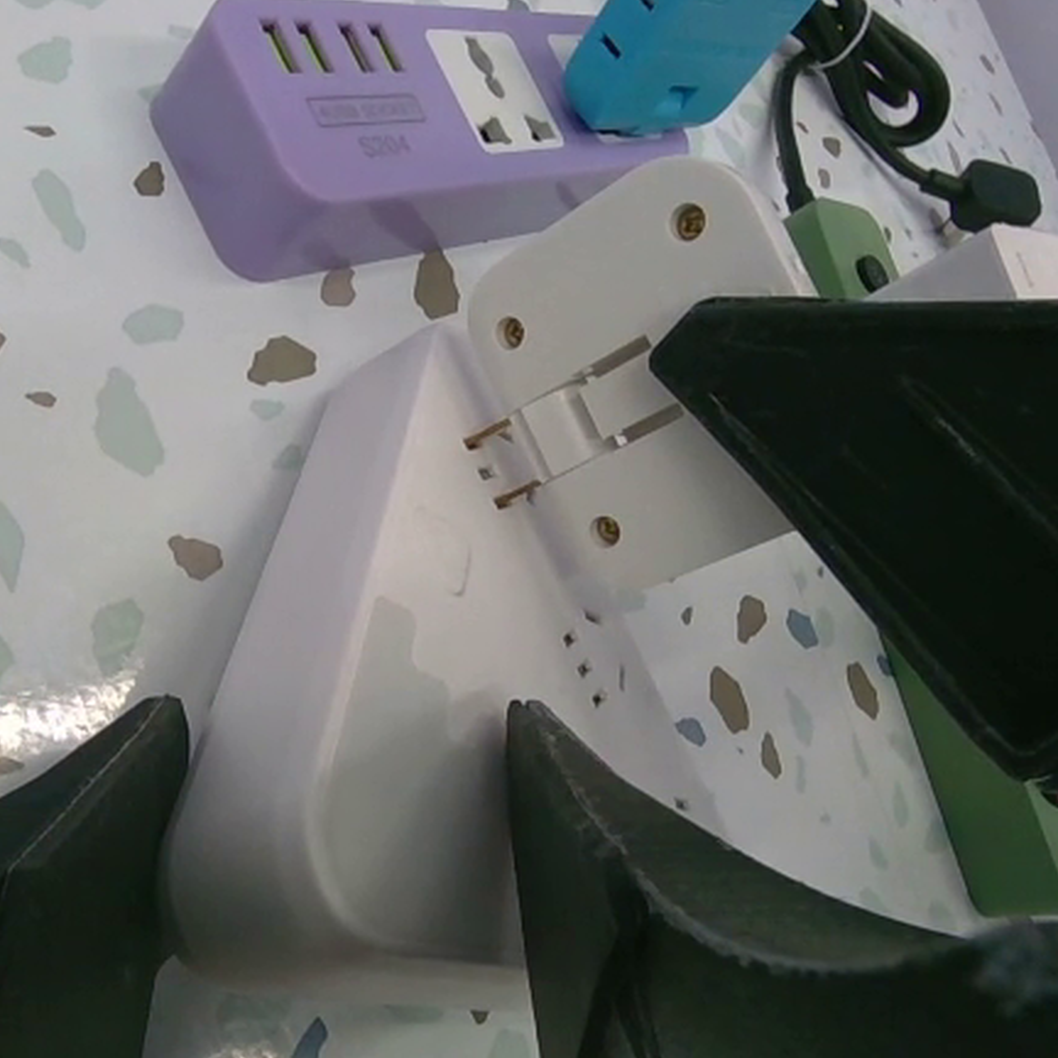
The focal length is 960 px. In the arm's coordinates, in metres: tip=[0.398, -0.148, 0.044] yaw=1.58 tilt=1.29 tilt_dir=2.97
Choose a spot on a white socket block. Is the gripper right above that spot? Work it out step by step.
White socket block: at (380, 603)
Going straight down, the gripper lands at: (342, 718)
Offset right in the image ~ -0.002 m
Offset up in the image ~ 0.014 m
Image right, in the arm's axes = (cos(yaw), sin(yaw)) = (cos(1.58), sin(1.58)) = (-0.009, 1.000)
Image up, in the arm's axes = (-sin(yaw), cos(yaw)) = (-1.000, -0.009)
Move = offset right * image right + offset up * image up = -0.002 * (-0.009, 1.000) + 0.014 * (-1.000, -0.009) = (-0.014, -0.002) m
New position = tip + move = (0.398, -0.148) + (-0.014, -0.002) = (0.384, -0.150) m
Length of the move = sqrt((-0.014)**2 + (-0.002)**2) = 0.014 m
Lined up (within 0.02 m)? 0.014 < 0.02, so yes
